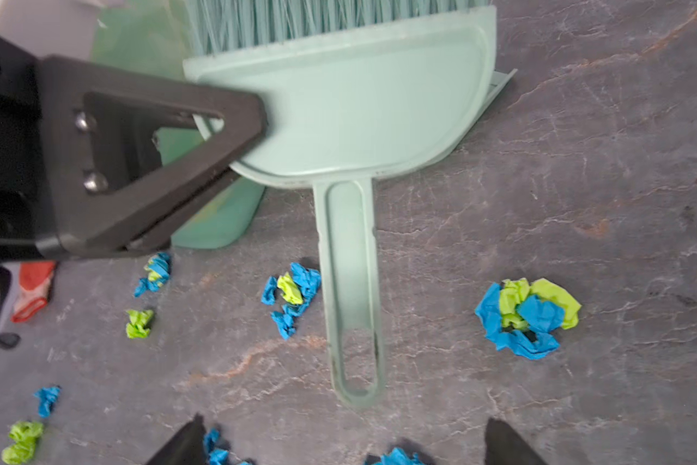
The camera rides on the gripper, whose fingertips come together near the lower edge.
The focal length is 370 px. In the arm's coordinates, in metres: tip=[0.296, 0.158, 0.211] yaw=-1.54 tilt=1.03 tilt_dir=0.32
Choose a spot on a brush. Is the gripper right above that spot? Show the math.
Brush: pixel (342, 87)
Where the gripper would land: (469, 442)
Gap right in the picture ≈ 0.004 m
Gap up in the picture ≈ 0.111 m
Picture right, in the arm's axes = (cos(yaw), sin(yaw)) = (cos(-1.54), sin(-1.54)) = (0.031, -1.000)
Picture up, in the arm's axes = (-sin(yaw), cos(yaw)) = (1.000, 0.031)
Move = gap right · picture right + gap up · picture up = 0.004 · (0.031, -1.000) + 0.111 · (1.000, 0.031) = (0.111, -0.001) m
New position = tip + move = (0.296, 0.158) + (0.111, -0.001) = (0.407, 0.157) m
Length of the move = √(0.111² + (-0.001)²) = 0.111 m
Lined up (within 0.02 m)? 0.111 ≥ 0.02, so no
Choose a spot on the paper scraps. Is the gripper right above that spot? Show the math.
Paper scraps: pixel (526, 317)
Where the gripper would land: (469, 442)
Gap right in the picture ≈ 0.052 m
Gap up in the picture ≈ 0.070 m
Picture right, in the arm's axes = (cos(yaw), sin(yaw)) = (cos(-1.54), sin(-1.54)) = (0.031, -1.000)
Picture up, in the arm's axes = (-sin(yaw), cos(yaw)) = (1.000, 0.031)
Move = gap right · picture right + gap up · picture up = 0.052 · (0.031, -1.000) + 0.070 · (1.000, 0.031) = (0.072, -0.050) m
New position = tip + move = (0.296, 0.158) + (0.072, -0.050) = (0.368, 0.108) m
Length of the move = √(0.072² + (-0.050)²) = 0.088 m
Lined up (within 0.02 m)? 0.088 ≥ 0.02, so no
